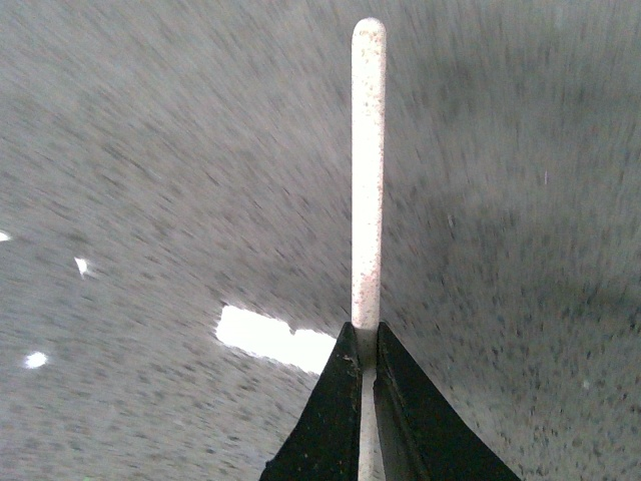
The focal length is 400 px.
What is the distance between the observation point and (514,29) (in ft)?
0.579

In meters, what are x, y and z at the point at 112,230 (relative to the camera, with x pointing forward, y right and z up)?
(0.216, -0.113, 0.008)

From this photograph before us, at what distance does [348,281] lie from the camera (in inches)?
7.29

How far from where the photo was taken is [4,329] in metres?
0.227

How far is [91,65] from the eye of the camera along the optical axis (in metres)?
0.227

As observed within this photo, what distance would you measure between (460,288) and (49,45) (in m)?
0.268

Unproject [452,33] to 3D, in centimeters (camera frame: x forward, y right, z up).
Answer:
(18.2, 6.0, 9.8)

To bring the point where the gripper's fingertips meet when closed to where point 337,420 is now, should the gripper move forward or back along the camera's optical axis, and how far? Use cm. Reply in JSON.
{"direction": "back", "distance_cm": 3.3}

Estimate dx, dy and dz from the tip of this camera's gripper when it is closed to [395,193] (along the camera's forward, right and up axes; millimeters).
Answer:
(83, 26, 46)

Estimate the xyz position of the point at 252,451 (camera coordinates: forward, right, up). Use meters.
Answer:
(0.190, -0.033, -0.099)

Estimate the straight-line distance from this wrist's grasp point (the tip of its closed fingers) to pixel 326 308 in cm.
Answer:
8.7

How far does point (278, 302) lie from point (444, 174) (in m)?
0.097

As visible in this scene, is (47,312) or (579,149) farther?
(47,312)

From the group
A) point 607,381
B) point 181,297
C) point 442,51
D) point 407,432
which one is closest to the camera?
point 407,432

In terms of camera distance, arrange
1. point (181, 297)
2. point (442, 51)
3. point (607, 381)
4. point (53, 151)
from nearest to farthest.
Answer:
point (607, 381) < point (442, 51) < point (181, 297) < point (53, 151)

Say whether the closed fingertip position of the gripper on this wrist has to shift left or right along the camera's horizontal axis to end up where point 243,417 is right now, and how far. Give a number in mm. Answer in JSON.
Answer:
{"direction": "left", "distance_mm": 45}

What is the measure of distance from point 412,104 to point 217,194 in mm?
104

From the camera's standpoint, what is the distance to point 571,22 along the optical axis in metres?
0.171

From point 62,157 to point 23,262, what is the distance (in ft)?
0.211

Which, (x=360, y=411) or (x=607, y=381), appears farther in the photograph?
(x=607, y=381)

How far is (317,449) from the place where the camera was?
0.062 m

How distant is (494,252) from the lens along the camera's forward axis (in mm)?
172

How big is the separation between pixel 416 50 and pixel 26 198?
0.230 meters

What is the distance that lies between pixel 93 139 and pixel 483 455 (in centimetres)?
24.1

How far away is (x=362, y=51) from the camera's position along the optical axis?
0.257 ft

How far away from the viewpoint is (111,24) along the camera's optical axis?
0.225 meters

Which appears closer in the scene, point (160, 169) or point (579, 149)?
point (579, 149)
